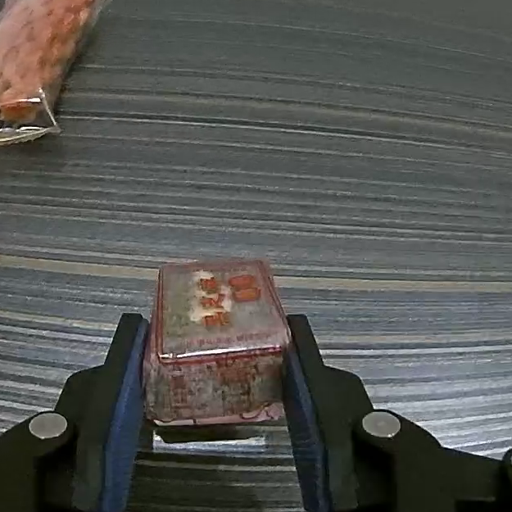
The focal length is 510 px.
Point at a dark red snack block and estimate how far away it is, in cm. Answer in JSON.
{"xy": [216, 341], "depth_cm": 10.1}
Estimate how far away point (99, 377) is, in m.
0.093
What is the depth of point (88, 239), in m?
0.166
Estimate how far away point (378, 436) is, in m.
0.073
